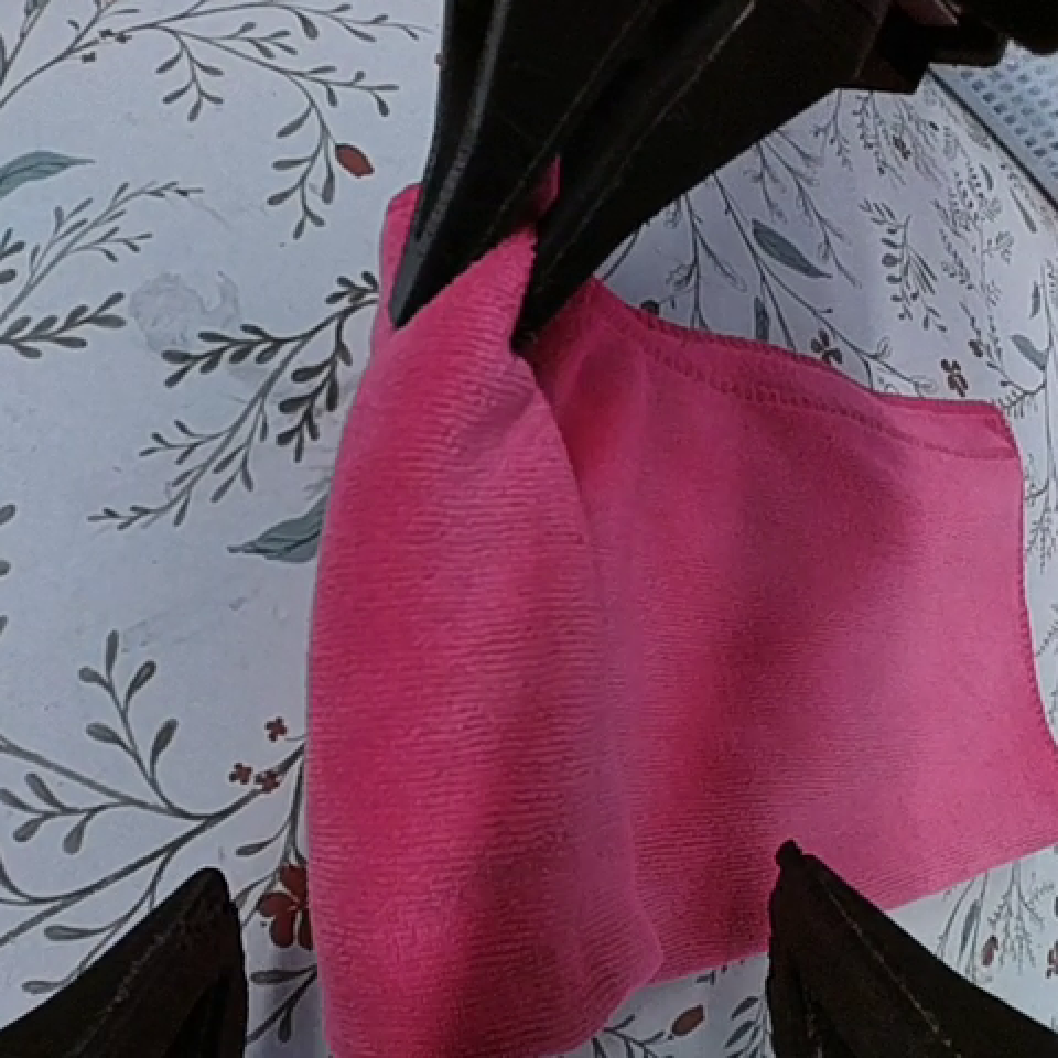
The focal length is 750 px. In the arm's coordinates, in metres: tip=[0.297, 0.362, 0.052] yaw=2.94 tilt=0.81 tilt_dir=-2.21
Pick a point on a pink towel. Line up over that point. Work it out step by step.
Pink towel: at (666, 605)
Where the gripper would land: (507, 908)
Error right in the picture ≈ 0.049 m
Error up in the picture ≈ 0.049 m
Picture right, in the arm's axes = (cos(yaw), sin(yaw)) = (cos(2.94), sin(2.94)) = (-0.980, 0.200)
Picture up, in the arm's axes = (-sin(yaw), cos(yaw)) = (-0.200, -0.980)
Move = error right · picture right + error up · picture up = 0.049 · (-0.980, 0.200) + 0.049 · (-0.200, -0.980) = (-0.058, -0.038) m
Goal = tip + move = (0.297, 0.362) + (-0.058, -0.038) = (0.239, 0.324) m
Distance to move = √((-0.058)² + (-0.038)²) = 0.069 m
Lined up already (within 0.02 m)? 0.069 ≥ 0.02, so no
